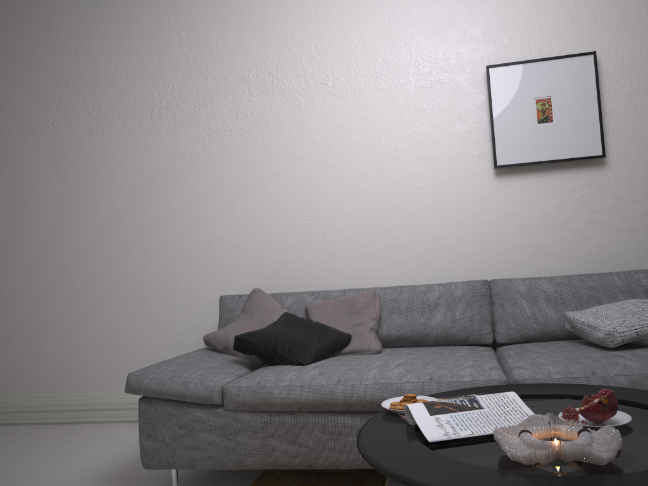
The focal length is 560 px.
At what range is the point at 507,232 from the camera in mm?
3131

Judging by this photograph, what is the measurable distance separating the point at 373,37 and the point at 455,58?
0.50m

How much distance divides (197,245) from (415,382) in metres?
1.90

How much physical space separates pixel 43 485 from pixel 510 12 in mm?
3363

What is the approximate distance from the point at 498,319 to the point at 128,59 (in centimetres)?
278

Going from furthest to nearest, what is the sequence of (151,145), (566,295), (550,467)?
(151,145) > (566,295) > (550,467)

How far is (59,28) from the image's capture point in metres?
3.70

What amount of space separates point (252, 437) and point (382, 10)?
2.47 meters

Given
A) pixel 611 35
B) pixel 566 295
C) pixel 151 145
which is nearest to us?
pixel 566 295

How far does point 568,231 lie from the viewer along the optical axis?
307cm

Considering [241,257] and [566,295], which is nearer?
[566,295]

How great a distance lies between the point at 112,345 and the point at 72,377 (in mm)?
358

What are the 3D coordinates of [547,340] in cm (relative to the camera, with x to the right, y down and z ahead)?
(102, 49, 285)

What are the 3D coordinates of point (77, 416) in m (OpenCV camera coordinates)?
(-1.71, 1.10, 3.58)

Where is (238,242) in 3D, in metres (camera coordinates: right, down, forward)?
(-0.66, -0.01, 3.43)

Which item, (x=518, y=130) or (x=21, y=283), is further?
(x=21, y=283)

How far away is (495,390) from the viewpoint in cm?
176

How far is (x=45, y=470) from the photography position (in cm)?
271

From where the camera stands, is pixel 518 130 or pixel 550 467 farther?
pixel 518 130

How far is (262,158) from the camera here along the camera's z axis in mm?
3411

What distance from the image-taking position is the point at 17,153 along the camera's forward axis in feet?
12.3

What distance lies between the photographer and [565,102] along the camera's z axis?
119 inches

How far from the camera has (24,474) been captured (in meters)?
2.68
